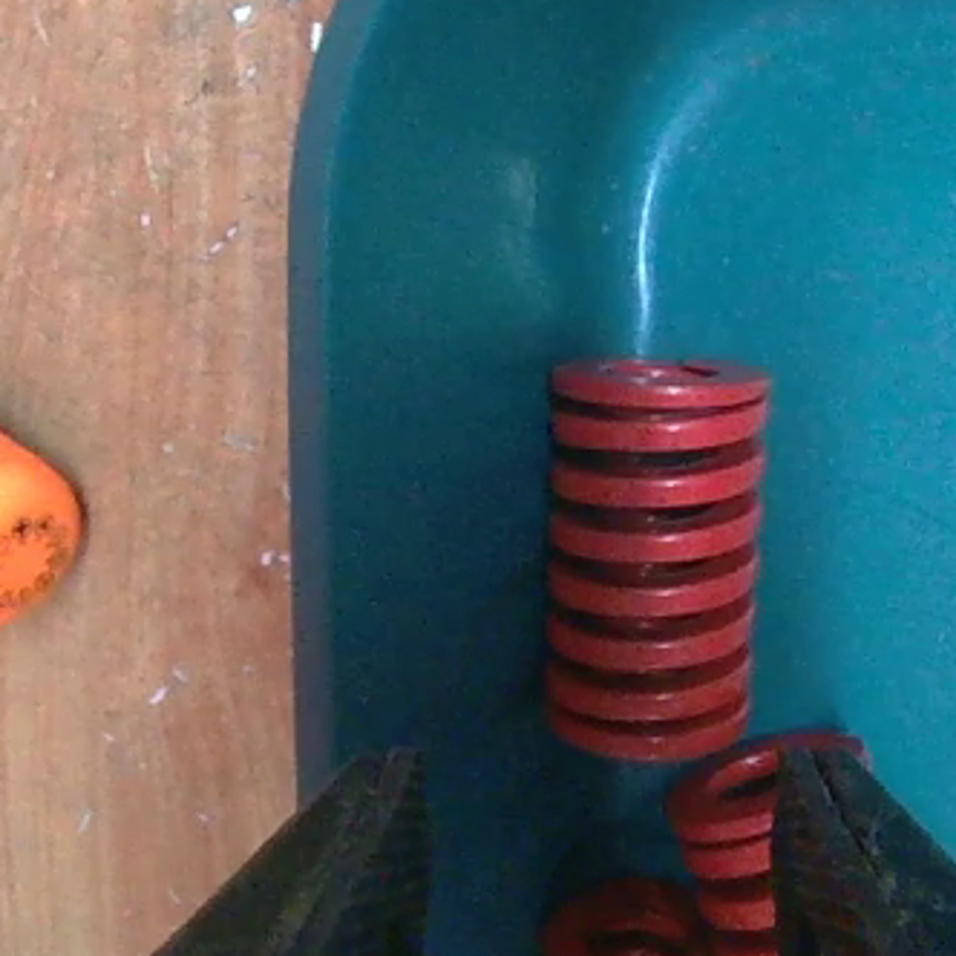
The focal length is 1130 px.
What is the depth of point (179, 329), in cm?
20.6
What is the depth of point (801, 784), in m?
0.082
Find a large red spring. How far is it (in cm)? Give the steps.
Location: (657, 444)
Edge pixels: (551, 557), (756, 563)
Size in the image = √((756 − 551)² + (563 − 557)²) = 205 px
Actual size ≈ 2.8 cm
Depth = focal length × actual size / size in the image = 1130 × 2.8 / 205 = 15.4 cm
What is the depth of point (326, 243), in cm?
11.4
